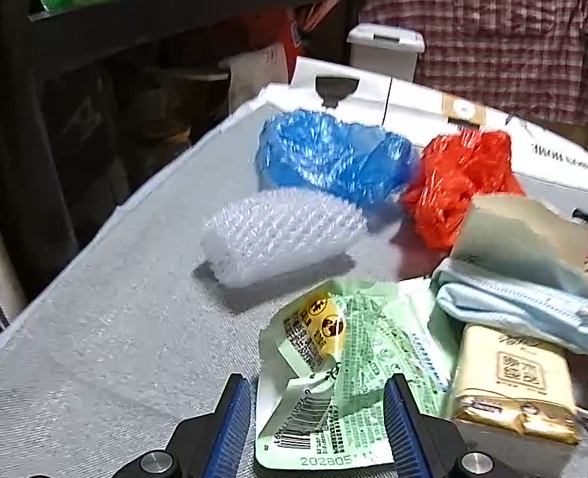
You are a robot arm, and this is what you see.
The distance between the camera and the green wrapper at <353, 381> comes out to 16 centimeters.
The desk at <104, 354> has a depth from the camera of 18 centimeters.
The camera sees the spot at <178, 299> at a depth of 22 centimeters.
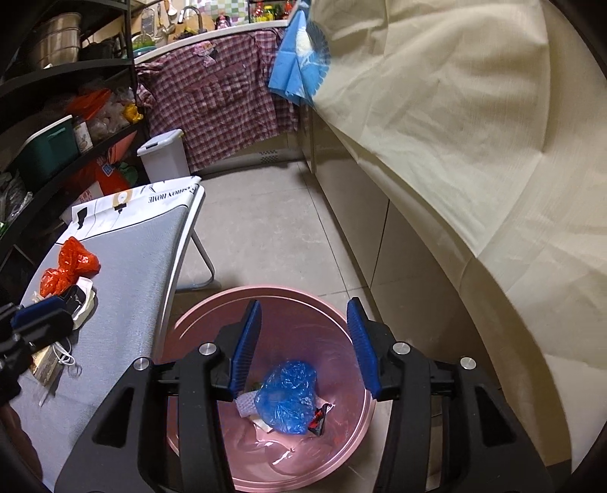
The distance between the camera and the round pink plastic basin at <197, 314> comes out to 27 centimeters.
The crumpled blue plastic bag at <288, 394> has a depth from the camera of 34 centimeters.
The camera sees the spot at <355, 382> at a depth of 23 centimeters.
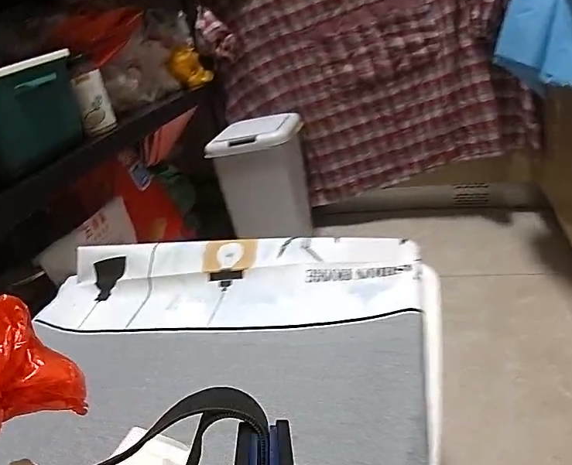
The distance between the camera and the spot at <563, 99> comes out to 83 centimeters.
The spot at <535, 305> has a depth from the camera of 86 centimeters.
The camera sees the spot at <236, 294> at a depth of 48 centimeters.
